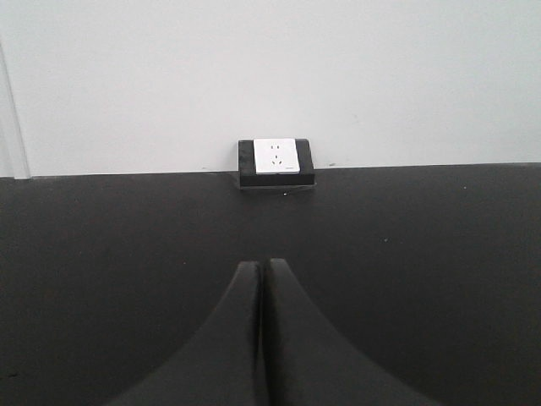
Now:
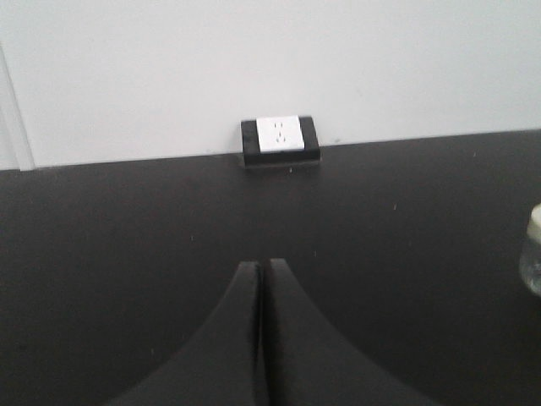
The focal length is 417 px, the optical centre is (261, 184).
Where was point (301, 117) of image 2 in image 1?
[297, 140]
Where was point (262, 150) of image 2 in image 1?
[258, 171]
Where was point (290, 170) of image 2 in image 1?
[284, 193]
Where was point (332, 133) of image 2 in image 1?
[327, 157]
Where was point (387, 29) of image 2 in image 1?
[386, 59]
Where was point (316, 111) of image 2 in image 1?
[312, 134]
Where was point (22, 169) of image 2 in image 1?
[17, 177]
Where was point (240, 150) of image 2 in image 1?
[236, 170]
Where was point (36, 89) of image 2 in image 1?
[36, 99]
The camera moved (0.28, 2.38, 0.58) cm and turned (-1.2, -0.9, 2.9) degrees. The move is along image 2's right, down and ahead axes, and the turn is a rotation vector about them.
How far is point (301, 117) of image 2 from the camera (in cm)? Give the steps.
Match in image 1: (297, 140)
Lens distortion: small
Corrected for the turn = (297, 140) rotated by (1.2, 0.9, -2.9) degrees = (301, 129)
Shift in y = 129 - 117 = 12 px
Pixels from centre = 129 - 184 = -55 px
Depth = (focal length * move down - pixels from centre * move ahead) / shift = (417 * 2.38 - (-55) * 0.58) / 12 = (992.46 - (-31.9)) / 12 = 1024.36 / 12 = 85.4 cm
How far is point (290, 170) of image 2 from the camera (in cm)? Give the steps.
Match in image 1: (284, 193)
Lens distortion: small
Corrected for the turn = (284, 193) rotated by (1.2, 0.9, -2.9) degrees = (291, 183)
Shift in y = 183 - 170 = 13 px
Pixels from centre = 183 - 184 = -1 px
Depth = (focal length * move down - pixels from centre * move ahead) / shift = (417 * 2.38 - (-1) * 0.58) / 13 = (992.46 - (-0.58)) / 13 = 993.04 / 13 = 76.4 cm
